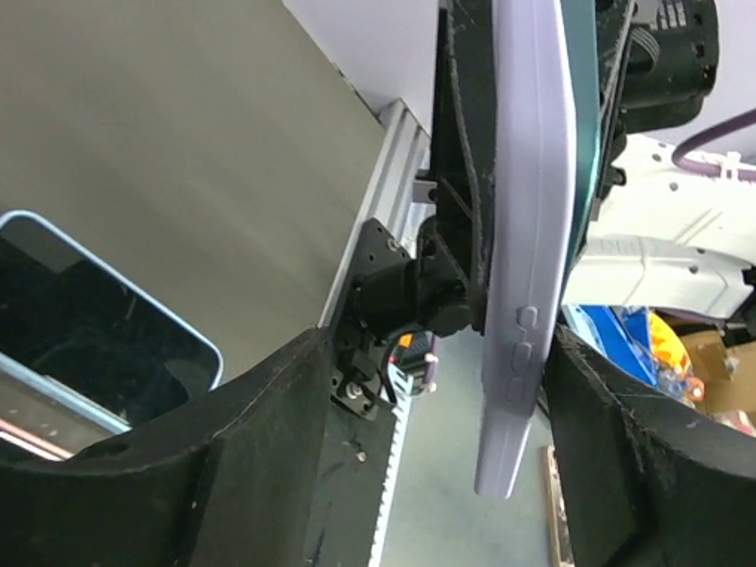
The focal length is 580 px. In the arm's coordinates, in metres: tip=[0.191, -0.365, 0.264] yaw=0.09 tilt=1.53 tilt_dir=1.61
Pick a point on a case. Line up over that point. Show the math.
Case: pixel (529, 206)
Spot straight below the gripper: (13, 492)
Error right in the picture ≈ -0.028 m (measured parallel to the ground, though from here the point appears right of the landing spot)
Error up in the picture ≈ 0.003 m
Picture right, in the arm's axes = (cos(yaw), sin(yaw)) = (cos(0.09), sin(0.09)) = (0.996, 0.090)
Picture up, in the arm's axes = (-sin(yaw), cos(yaw)) = (-0.090, 0.996)
Move = error right × picture right + error up × picture up = -0.028 × (0.996, 0.090) + 0.003 × (-0.090, 0.996) = (-0.028, 0.000) m
New position = tip + move = (0.191, -0.365) + (-0.028, 0.000) = (0.163, -0.365) m
Length of the move = √((-0.028)² + 0.000²) = 0.028 m
Already lined up (within 0.02 m)? 0.028 ≥ 0.02, so no
